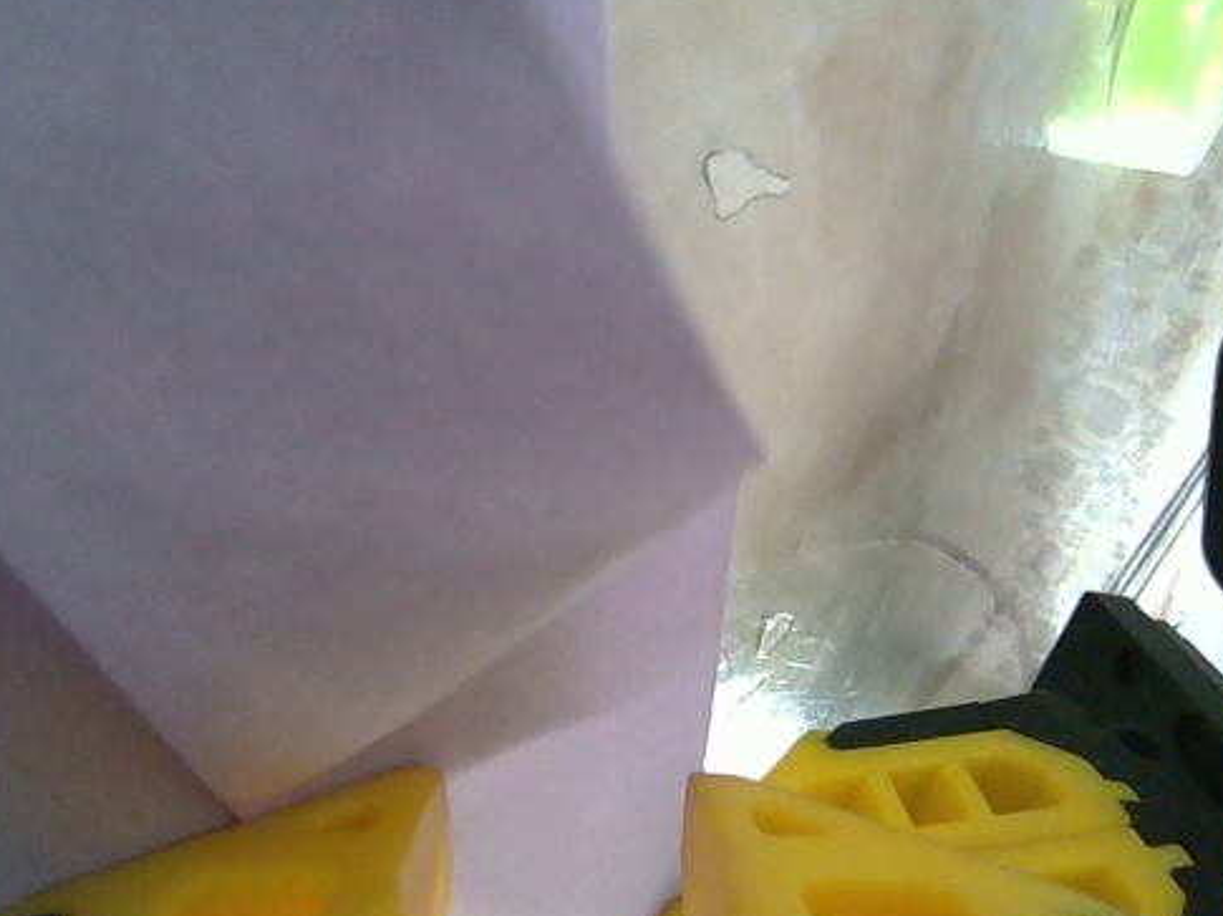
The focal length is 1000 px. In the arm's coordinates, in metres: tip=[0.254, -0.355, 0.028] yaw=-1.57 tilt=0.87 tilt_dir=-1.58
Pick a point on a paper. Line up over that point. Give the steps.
Paper: at (223, 299)
Where the gripper would land: (488, 768)
Offset right in the picture ≈ -0.020 m
Offset up in the picture ≈ 0.054 m
Picture right, in the arm's axes = (cos(yaw), sin(yaw)) = (cos(-1.57), sin(-1.57)) = (0.001, -1.000)
Picture up, in the arm's axes = (-sin(yaw), cos(yaw)) = (1.000, 0.001)
Move = offset right × picture right + offset up × picture up = -0.020 × (0.001, -1.000) + 0.054 × (1.000, 0.001) = (0.054, 0.020) m
Target = tip + move = (0.254, -0.355) + (0.054, 0.020) = (0.308, -0.335) m
Distance to move = √(0.054² + 0.020²) = 0.058 m
Already lined up (within 0.02 m)? 0.058 ≥ 0.02, so no
